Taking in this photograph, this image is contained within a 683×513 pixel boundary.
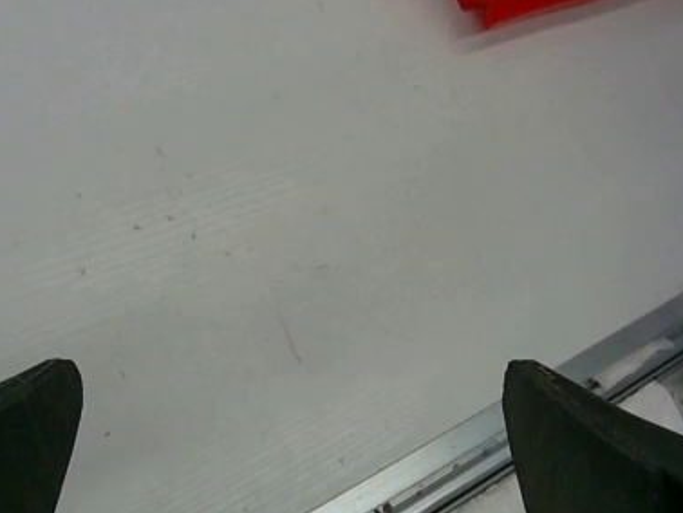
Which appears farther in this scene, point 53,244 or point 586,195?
point 586,195

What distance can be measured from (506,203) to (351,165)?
0.11 m

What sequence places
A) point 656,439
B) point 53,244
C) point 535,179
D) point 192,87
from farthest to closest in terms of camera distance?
point 535,179 → point 192,87 → point 53,244 → point 656,439

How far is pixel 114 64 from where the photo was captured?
379 millimetres

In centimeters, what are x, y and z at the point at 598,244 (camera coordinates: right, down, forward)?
(17.3, -0.7, 48.1)

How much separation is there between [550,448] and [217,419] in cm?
25.9

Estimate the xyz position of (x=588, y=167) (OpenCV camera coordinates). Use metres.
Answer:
(0.169, -0.061, 0.493)

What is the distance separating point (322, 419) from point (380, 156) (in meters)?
0.16

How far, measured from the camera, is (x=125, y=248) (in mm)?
357

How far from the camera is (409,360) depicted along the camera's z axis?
40.5cm

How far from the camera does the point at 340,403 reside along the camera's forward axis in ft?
1.25

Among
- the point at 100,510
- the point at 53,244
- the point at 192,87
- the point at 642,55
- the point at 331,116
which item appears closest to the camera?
the point at 100,510

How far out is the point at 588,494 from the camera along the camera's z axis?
0.10 m

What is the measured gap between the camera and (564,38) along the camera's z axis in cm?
51.3

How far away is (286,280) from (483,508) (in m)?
0.17

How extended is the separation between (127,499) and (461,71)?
0.33 meters

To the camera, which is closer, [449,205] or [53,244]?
[53,244]

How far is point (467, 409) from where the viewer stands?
41.2 cm

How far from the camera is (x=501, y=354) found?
1.410ft

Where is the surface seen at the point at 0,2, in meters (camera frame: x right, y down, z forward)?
(-0.176, -0.131, 0.363)

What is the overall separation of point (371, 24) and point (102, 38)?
0.542 feet

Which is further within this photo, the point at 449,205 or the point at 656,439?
the point at 449,205

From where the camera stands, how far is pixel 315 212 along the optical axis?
40.4 cm
